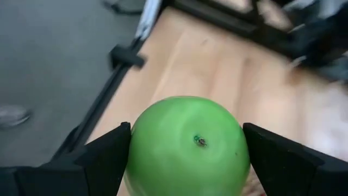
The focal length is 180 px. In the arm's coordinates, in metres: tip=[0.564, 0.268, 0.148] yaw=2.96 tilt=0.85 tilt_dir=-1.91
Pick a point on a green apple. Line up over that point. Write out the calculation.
Green apple: at (187, 144)
Going straight down, the gripper lands at: (189, 128)
Offset right in the picture ≈ -0.007 m
Offset up in the picture ≈ -0.015 m
Picture right, in the arm's axes = (cos(yaw), sin(yaw)) = (cos(2.96), sin(2.96)) = (-0.984, 0.181)
Picture up, in the arm's axes = (-sin(yaw), cos(yaw)) = (-0.181, -0.984)
Move = offset right × picture right + offset up × picture up = -0.007 × (-0.984, 0.181) + (-0.015) × (-0.181, -0.984) = (0.010, 0.013) m
Target = tip + move = (0.564, 0.268) + (0.010, 0.013) = (0.574, 0.281) m
Distance to move = √(0.010² + 0.013²) = 0.016 m
Lined up before the move (within 0.02 m)? 0.016 < 0.02, so yes
